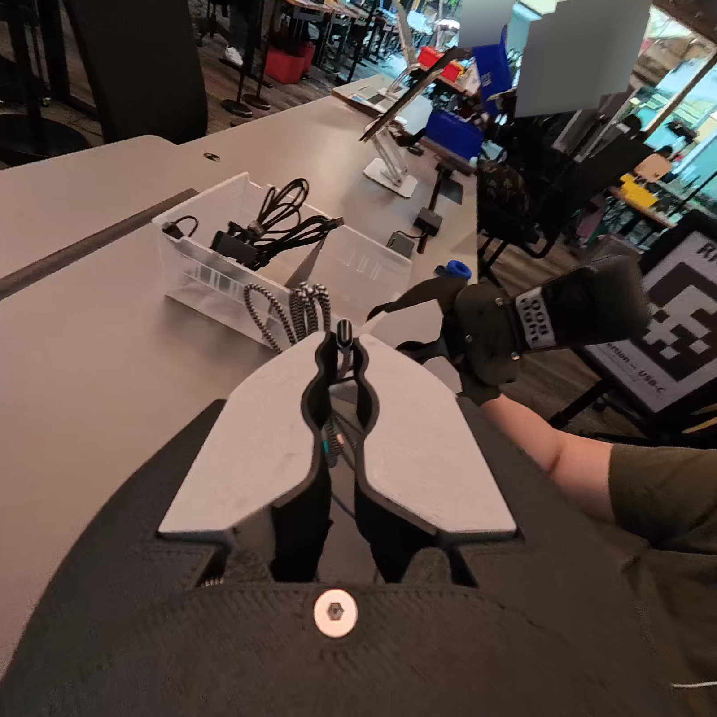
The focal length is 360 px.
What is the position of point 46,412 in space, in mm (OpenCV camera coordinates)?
(-267, 47, 301)

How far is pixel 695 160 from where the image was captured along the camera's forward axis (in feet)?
16.448

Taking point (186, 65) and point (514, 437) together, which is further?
point (186, 65)

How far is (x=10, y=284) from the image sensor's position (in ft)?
1.199

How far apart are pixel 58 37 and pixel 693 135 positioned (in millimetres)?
5916

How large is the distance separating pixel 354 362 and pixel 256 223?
41.9 centimetres

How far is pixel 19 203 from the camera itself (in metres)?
0.442

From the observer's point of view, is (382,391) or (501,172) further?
(501,172)

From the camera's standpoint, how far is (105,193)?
52.3 cm

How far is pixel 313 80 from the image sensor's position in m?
4.570

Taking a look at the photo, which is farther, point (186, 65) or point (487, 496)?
point (186, 65)

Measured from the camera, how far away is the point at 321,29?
15.008ft

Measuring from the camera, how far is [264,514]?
6.6 cm

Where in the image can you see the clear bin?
(280, 257)

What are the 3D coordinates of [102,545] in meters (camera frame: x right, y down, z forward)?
(-0.044, 0.032, 0.060)

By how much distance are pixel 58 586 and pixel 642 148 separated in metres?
2.461

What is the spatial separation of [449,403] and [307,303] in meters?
0.120

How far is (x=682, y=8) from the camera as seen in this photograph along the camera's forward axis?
4358mm
